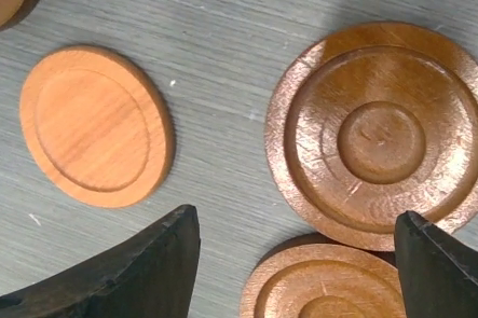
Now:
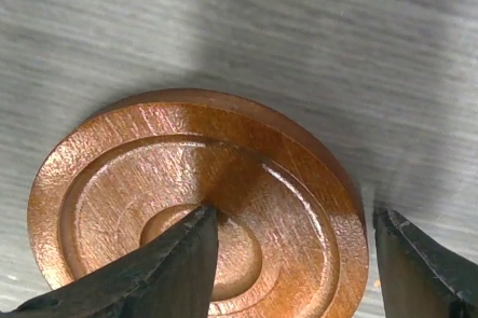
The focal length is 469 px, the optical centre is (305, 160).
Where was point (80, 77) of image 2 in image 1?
out of view
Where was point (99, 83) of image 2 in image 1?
out of view
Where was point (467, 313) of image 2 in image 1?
on the gripper
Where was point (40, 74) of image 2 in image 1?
out of view
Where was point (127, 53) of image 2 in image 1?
out of view
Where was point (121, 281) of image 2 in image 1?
on the gripper
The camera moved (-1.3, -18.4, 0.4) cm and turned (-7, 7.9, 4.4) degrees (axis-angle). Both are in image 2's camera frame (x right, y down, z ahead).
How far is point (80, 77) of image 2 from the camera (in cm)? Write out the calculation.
In image 1: out of view, so can't triangulate
Estimated depth ≈ 13.4 cm
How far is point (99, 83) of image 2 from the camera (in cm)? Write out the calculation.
In image 1: out of view, so can't triangulate
Estimated depth ≈ 13.5 cm
